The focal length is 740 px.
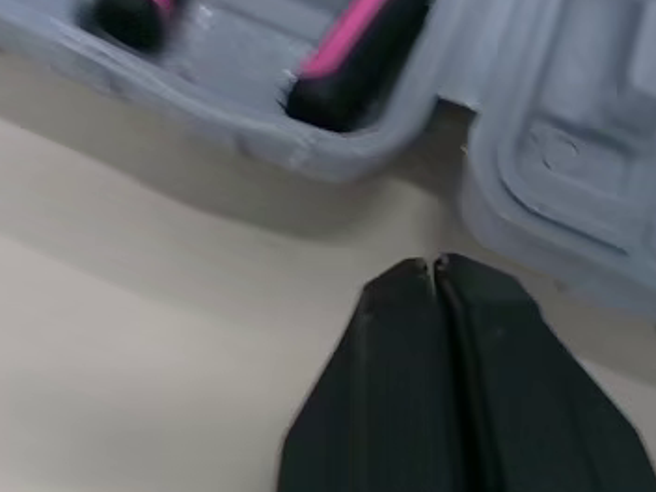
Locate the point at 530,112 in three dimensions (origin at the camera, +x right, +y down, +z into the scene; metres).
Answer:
(0.037, -0.025, 0.133)

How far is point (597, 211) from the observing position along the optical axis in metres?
0.13

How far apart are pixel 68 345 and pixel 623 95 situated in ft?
0.38

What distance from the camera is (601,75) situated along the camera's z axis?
14.6 cm

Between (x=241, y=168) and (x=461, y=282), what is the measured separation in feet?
0.23

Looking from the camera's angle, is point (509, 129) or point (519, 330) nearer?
point (519, 330)

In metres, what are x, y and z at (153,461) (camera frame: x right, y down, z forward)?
(-0.029, 0.036, 0.125)

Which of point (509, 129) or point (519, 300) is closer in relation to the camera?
point (519, 300)

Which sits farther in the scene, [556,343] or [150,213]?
[150,213]

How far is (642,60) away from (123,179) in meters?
0.11

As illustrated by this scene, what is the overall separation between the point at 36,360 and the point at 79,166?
0.120 ft

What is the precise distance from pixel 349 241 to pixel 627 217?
51 mm

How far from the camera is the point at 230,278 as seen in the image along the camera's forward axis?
0.14m

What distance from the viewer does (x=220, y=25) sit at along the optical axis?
14.6 centimetres

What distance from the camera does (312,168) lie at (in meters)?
0.13

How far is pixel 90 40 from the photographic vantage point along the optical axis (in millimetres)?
125

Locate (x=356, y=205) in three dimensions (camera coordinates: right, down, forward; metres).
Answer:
(0.006, -0.008, 0.141)

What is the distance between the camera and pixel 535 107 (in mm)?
137

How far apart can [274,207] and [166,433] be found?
0.04m

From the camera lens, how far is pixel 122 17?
133mm

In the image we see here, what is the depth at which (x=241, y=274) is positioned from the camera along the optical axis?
0.447 ft
